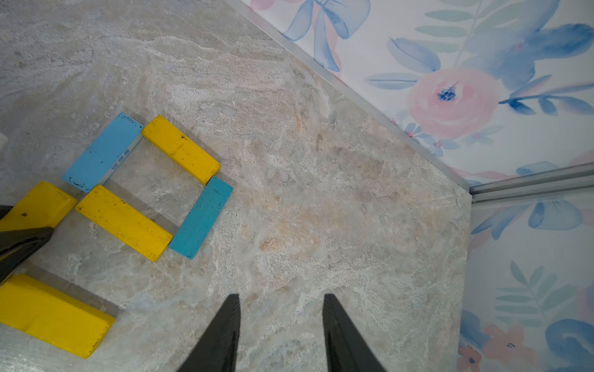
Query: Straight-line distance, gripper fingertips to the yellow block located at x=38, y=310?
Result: 24.0 cm
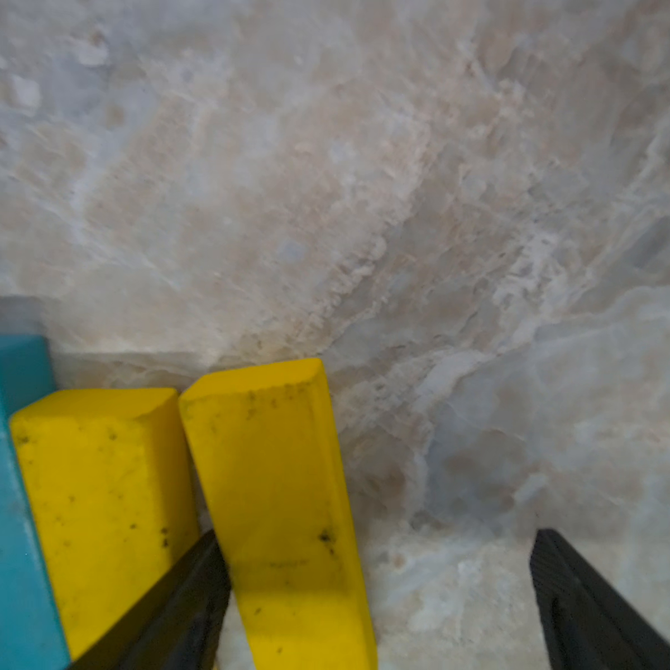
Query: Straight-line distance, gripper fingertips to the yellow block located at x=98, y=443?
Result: 7.0 cm
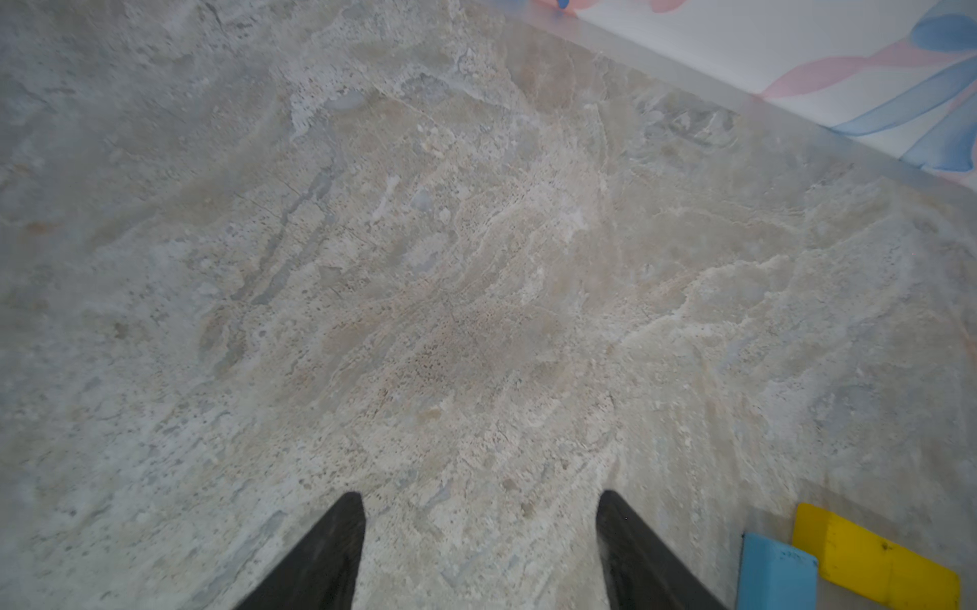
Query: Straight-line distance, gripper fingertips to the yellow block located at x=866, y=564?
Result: 22.1 cm
